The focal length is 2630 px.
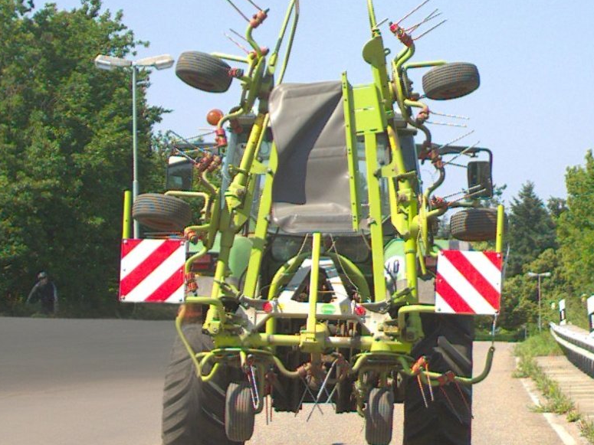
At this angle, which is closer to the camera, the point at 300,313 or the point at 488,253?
the point at 300,313

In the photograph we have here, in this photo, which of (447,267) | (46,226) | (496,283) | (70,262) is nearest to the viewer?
(496,283)

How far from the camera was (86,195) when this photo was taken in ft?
233

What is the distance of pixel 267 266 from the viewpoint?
57.4ft

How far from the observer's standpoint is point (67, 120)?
6959 cm

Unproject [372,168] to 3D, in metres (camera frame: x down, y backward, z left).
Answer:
(-0.34, -16.81, -0.48)

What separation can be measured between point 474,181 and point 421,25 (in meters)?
1.32

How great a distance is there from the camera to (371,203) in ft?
54.9

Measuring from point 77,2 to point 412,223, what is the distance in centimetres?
5664

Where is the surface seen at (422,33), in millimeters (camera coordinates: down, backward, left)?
(-1245, -17412, -833)

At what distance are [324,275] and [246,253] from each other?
738 mm

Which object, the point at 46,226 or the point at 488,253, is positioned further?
the point at 46,226

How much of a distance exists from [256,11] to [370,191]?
1742 mm

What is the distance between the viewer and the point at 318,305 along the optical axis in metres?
17.5

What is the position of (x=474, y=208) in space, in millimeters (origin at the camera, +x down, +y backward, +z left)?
(-95, -17663, -1198)

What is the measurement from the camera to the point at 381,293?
726 inches

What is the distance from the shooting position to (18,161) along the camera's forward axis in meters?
69.3

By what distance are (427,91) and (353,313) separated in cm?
158

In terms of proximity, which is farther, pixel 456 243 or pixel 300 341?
pixel 456 243

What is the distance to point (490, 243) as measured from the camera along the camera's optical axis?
18805 millimetres

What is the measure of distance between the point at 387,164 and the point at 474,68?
901mm

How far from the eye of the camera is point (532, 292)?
1656 cm

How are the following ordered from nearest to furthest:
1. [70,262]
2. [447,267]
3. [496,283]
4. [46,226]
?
[496,283], [447,267], [46,226], [70,262]
